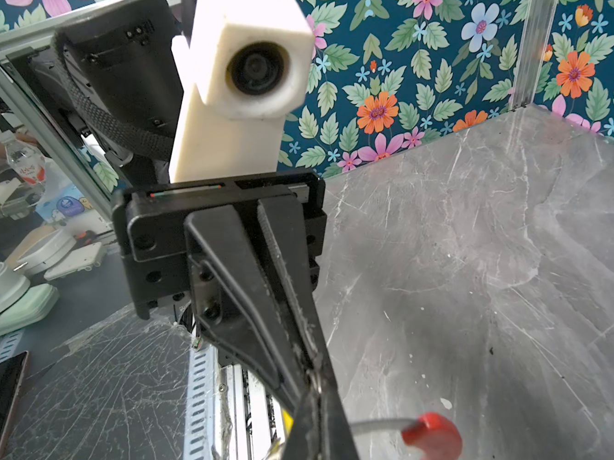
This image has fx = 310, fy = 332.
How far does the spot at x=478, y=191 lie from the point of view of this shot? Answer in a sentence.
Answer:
The camera sees the spot at x=478, y=191 at a depth of 57.2 cm.
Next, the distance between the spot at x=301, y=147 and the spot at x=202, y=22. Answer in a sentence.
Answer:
The Euclidean distance from the spot at x=301, y=147 to the spot at x=202, y=22 measures 66.0 cm.
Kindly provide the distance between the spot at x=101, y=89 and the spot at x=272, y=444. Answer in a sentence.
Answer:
distance from the spot at x=101, y=89 to the spot at x=272, y=444 is roughly 37.5 cm
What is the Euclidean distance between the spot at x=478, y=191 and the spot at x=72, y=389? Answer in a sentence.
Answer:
In the real scene, the spot at x=478, y=191 and the spot at x=72, y=389 are separated by 74.9 cm, point to point.
